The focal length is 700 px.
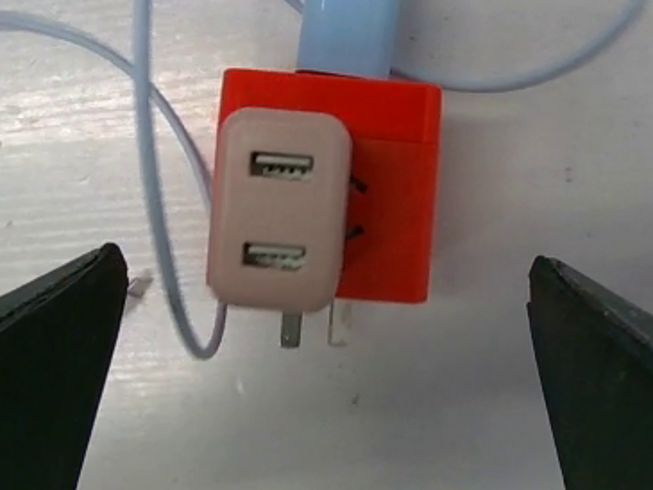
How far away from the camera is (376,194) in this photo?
181mm

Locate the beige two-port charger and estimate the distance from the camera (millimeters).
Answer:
(276, 201), 139 millimeters

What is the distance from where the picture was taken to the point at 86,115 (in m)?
0.24

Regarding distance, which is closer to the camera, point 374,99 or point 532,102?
point 374,99

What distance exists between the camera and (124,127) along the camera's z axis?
0.791ft

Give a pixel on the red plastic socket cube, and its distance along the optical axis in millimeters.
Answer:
(392, 201), 181 millimeters

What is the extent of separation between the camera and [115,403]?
0.25m

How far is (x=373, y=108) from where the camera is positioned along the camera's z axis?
179mm

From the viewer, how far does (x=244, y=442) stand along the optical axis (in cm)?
25.0

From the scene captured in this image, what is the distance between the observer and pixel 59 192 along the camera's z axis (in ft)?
0.80

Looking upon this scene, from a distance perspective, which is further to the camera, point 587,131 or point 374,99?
point 587,131

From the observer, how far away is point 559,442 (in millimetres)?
130

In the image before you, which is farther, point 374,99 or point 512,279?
point 512,279

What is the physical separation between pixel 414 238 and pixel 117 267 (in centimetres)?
7.4

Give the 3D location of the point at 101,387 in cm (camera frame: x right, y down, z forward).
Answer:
(-4.4, 2.8, 14.2)

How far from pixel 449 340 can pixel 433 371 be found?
0.01 metres

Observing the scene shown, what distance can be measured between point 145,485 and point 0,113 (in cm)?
13.8

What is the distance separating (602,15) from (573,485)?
0.17 metres

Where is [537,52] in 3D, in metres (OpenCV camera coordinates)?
(0.073, -0.067, 0.235)
